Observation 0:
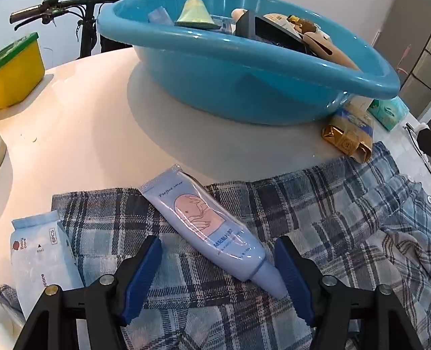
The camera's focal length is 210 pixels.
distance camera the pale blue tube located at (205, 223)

11.9 cm

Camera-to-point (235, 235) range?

11.6 cm

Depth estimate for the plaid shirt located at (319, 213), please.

14.4 cm

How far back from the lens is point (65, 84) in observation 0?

21.8 cm

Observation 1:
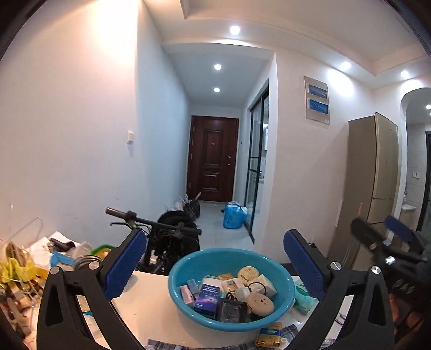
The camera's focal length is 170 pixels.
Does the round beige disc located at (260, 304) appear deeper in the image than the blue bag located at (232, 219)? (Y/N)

N

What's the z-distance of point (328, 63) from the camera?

125.7 cm

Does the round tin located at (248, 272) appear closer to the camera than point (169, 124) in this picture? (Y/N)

Y

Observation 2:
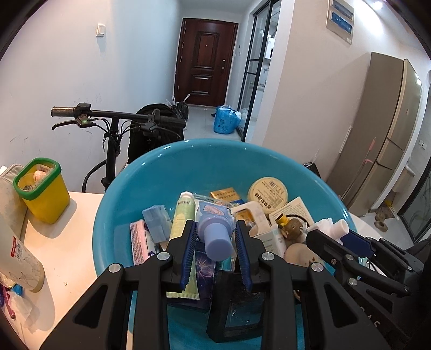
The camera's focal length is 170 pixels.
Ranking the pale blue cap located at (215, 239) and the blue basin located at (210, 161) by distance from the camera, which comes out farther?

The blue basin

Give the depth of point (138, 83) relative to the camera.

136.4 cm

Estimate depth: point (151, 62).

155.2 cm

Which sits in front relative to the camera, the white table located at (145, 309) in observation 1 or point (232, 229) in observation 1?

The white table located at (145, 309) in observation 1

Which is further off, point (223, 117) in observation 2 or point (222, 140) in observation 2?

Point (223, 117) in observation 2

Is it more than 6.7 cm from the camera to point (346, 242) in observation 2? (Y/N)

Y

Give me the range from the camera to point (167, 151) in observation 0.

16.6 cm

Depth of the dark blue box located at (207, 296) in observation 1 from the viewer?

34.1 cm

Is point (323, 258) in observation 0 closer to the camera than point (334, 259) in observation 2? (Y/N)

N

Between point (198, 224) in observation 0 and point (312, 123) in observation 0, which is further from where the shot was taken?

Point (312, 123) in observation 0

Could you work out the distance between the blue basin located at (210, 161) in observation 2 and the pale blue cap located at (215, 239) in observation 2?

22.4 cm

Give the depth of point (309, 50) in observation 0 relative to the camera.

14.8 cm

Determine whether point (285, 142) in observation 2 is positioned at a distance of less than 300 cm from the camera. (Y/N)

Y

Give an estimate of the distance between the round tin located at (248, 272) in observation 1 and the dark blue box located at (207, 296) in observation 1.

18.3 cm

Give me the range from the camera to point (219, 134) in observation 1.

404.8 cm

